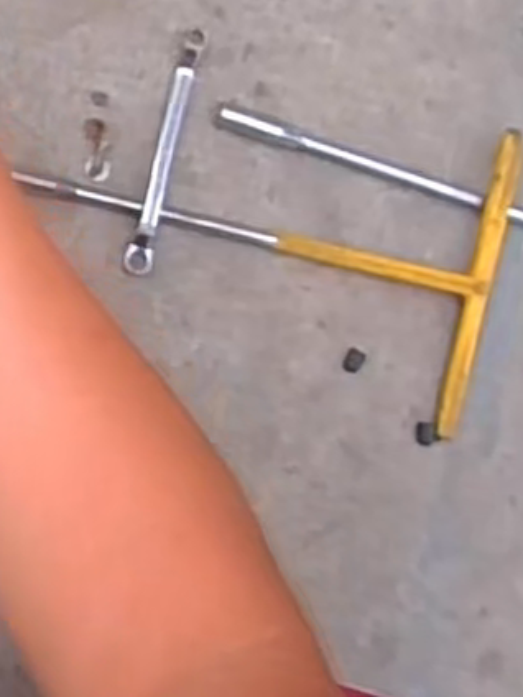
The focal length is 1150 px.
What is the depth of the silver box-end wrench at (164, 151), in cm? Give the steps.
Opposite edges: (194, 29), (134, 275)
Actual size across the view: about 14.0 cm
Size in the image = sqrt((194 - 134)^2 + (275 - 29)^2) = 253 px
Distance from the camera = focal length * actual size / size in the image = 1150 * 14.0 / 253 = 63.6 cm
